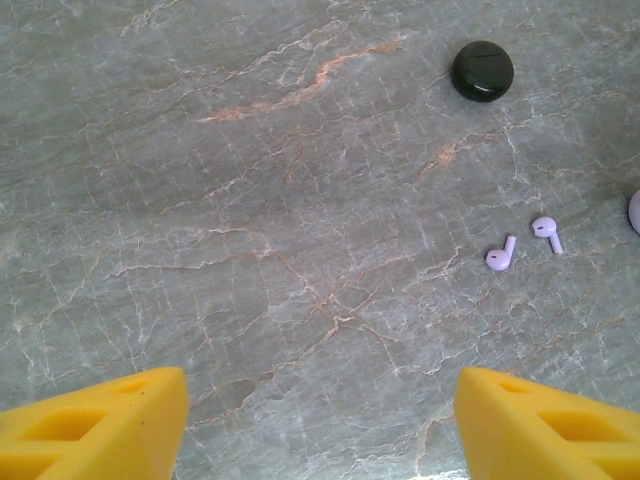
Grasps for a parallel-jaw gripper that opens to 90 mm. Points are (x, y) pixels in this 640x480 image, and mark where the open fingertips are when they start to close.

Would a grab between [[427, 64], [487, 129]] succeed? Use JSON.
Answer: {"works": false, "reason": "slips"}

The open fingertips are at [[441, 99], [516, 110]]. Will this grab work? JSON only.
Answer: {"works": false, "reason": "slips"}

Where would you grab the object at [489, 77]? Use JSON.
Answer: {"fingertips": [[446, 46], [507, 108]]}

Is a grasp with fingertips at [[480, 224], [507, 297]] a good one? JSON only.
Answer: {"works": true}

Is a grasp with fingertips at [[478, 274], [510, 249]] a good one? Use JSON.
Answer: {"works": true}

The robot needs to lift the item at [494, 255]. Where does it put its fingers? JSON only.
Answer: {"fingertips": [[487, 237], [500, 284]]}

